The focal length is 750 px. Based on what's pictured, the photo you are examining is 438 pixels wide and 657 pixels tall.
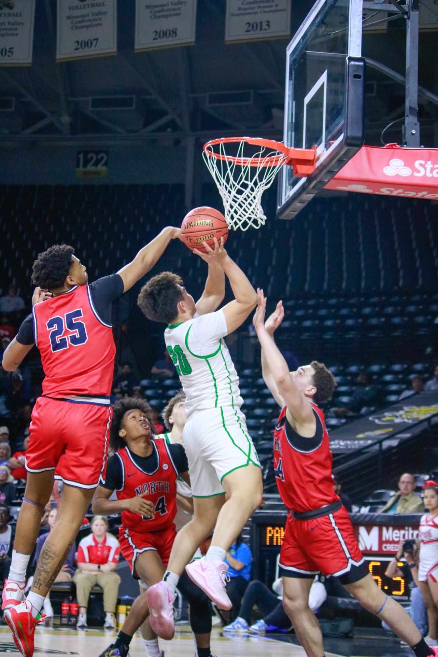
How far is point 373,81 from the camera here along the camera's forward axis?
1764 cm

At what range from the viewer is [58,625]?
906 centimetres

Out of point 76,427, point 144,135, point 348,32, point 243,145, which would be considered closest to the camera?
point 76,427

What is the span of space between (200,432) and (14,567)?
141cm

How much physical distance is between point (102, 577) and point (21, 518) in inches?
200

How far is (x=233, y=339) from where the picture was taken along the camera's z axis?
55.8ft

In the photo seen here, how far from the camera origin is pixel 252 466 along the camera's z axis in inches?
185

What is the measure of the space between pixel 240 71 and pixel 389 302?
6.92 m

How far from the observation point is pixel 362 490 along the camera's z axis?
1202cm

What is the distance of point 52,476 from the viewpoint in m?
4.66

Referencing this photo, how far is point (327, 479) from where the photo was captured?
5023 millimetres

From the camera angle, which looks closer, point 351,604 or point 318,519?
point 318,519

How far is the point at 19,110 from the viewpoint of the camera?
20016 millimetres

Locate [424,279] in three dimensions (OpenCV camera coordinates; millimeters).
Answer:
(4657, -1111, 17016)

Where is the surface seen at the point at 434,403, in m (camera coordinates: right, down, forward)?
(3.89, 1.35, 13.55)

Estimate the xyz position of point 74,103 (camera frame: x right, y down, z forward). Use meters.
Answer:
(-3.85, -6.02, 20.02)

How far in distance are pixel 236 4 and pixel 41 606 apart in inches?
526

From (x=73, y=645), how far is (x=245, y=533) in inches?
166

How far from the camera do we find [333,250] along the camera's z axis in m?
18.7

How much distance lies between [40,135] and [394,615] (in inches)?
725

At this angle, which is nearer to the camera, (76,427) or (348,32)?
(76,427)

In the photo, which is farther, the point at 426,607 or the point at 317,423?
the point at 426,607

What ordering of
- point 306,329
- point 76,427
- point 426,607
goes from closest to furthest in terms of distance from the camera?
point 76,427, point 426,607, point 306,329
